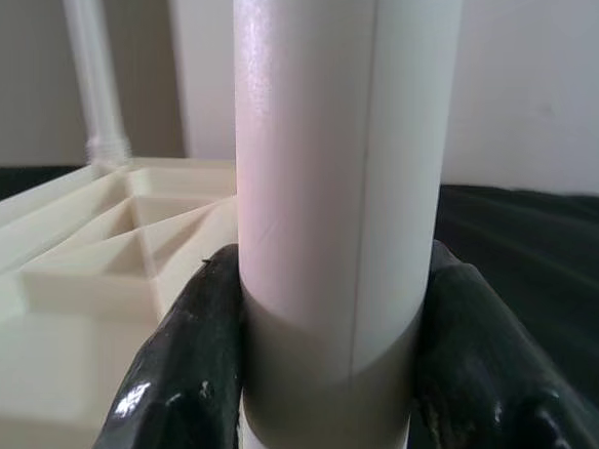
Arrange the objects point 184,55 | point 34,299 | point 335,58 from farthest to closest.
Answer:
point 184,55 > point 34,299 > point 335,58

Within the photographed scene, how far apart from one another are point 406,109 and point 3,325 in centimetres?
29.7

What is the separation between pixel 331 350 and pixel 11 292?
312mm

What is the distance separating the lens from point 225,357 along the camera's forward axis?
0.208 ft

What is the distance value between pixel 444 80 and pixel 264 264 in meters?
0.040

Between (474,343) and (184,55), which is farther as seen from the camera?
(184,55)

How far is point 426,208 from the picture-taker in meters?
0.067

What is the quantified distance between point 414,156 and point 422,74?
0.012 metres

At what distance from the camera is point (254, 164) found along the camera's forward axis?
6.6cm

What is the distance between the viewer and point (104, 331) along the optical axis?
256 millimetres

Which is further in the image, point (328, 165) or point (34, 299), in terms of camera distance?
point (34, 299)

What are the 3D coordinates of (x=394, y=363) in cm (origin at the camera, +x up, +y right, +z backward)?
(-2.3, 1.6, -7.0)

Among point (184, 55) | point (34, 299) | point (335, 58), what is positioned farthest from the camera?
point (184, 55)

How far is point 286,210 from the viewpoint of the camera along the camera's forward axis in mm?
64

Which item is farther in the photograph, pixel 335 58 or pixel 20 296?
pixel 20 296

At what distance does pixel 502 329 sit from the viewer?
61 millimetres

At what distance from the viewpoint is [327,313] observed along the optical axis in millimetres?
65

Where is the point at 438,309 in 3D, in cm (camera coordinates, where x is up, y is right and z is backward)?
(-1.4, 2.3, -7.0)

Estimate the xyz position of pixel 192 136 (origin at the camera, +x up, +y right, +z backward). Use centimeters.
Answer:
(12.9, -15.8, -61.2)

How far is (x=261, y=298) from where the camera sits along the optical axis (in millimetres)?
69

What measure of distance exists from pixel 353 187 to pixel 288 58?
21 millimetres

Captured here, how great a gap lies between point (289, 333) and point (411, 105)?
0.040 m

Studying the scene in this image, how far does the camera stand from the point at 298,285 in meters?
0.065
